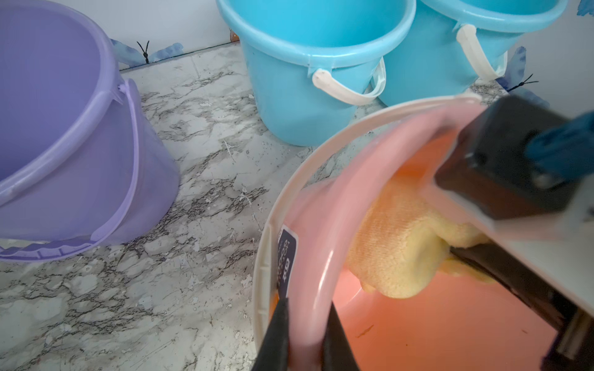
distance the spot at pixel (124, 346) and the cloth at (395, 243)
32.3 centimetres
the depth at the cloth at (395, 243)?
12.3 centimetres
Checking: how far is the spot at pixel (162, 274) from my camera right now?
27.6 centimetres
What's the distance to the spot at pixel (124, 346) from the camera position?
24.5 centimetres
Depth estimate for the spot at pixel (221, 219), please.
30.8 centimetres
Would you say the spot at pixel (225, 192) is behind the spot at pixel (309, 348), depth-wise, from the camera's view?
yes
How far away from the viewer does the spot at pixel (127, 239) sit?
27.3 centimetres
